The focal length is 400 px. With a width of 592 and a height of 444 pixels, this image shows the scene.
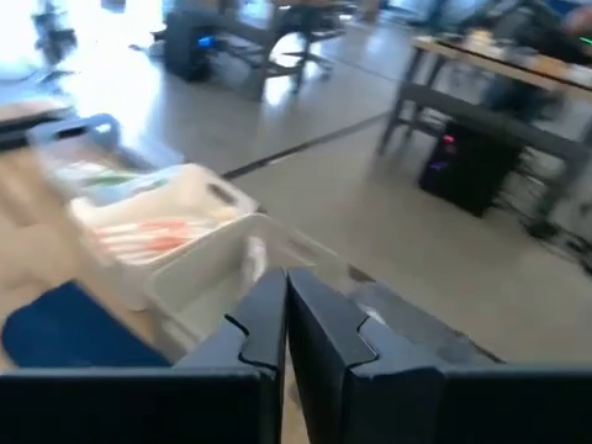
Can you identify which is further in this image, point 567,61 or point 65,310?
point 567,61

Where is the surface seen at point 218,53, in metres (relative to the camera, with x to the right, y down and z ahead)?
(-0.718, -1.564, 3.658)

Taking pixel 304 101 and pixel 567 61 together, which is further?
pixel 304 101

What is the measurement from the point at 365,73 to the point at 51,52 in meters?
3.299

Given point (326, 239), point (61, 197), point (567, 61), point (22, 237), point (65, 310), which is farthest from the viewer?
point (567, 61)

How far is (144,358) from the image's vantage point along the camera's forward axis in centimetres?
38.8

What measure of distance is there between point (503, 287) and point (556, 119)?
1.328 meters

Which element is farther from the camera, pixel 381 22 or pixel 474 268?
pixel 381 22

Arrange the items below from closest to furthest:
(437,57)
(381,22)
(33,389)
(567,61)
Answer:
1. (33,389)
2. (567,61)
3. (437,57)
4. (381,22)

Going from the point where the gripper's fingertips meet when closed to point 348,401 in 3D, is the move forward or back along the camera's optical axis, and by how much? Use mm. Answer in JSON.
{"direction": "back", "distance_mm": 48}

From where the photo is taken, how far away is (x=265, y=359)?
6.0 cm

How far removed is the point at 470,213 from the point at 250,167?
1449 mm

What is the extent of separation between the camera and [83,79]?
3025 mm

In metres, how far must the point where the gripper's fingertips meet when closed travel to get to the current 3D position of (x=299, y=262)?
0.391

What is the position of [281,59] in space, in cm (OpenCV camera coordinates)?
(-13.4, -147.0, 362.7)

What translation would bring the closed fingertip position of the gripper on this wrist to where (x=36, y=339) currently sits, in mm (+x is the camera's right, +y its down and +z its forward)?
(-256, 100, 263)

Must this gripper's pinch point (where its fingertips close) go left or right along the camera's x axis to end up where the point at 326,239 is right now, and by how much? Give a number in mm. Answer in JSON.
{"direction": "right", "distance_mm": 152}

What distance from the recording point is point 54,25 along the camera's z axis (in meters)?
2.859

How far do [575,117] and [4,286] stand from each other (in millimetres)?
3182

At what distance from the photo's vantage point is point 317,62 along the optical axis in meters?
4.561

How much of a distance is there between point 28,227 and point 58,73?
3006mm

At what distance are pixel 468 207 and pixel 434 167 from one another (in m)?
0.336

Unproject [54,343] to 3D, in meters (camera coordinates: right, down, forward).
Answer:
(-0.238, 0.120, 0.375)

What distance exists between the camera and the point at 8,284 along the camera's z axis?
1.366ft

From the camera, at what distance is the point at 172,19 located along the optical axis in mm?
3286

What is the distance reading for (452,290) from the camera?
205.9 centimetres

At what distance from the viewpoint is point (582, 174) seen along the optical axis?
2567mm
